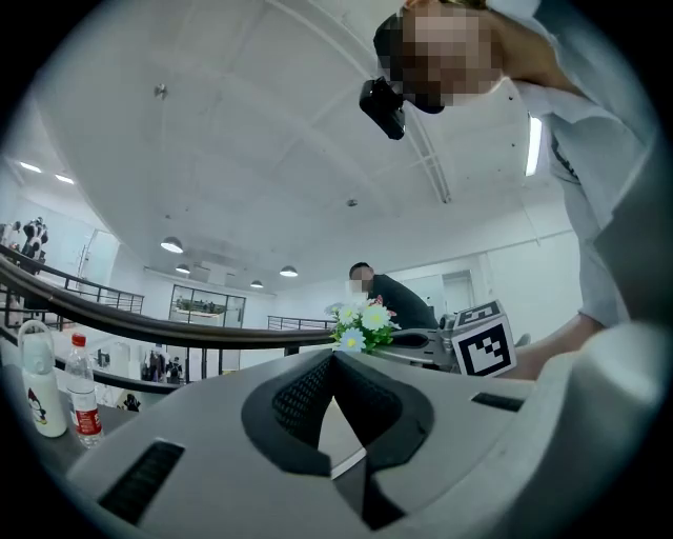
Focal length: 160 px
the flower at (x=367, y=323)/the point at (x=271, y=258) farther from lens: The point at (x=271, y=258).
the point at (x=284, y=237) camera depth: 4.77 m.
